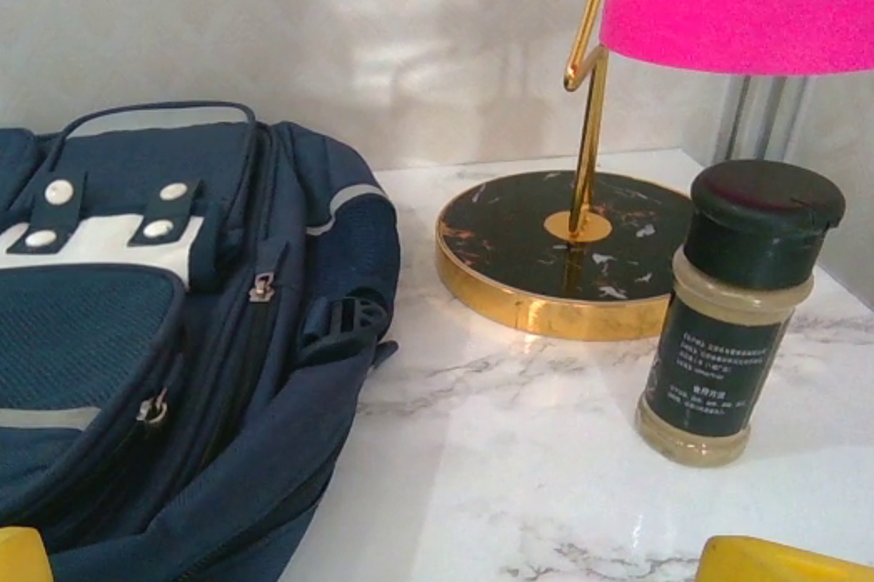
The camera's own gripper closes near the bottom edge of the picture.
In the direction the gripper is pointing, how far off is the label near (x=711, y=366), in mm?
122 mm from the fingertips.
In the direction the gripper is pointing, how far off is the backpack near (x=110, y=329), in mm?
137 mm from the fingertips.
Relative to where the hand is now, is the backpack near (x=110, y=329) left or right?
Should be left.
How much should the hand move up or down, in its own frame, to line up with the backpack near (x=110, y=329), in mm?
It's 30 mm down in the gripper's frame.
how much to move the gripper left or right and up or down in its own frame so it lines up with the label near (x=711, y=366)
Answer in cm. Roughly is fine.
It's 11 cm to the right and 4 cm down.
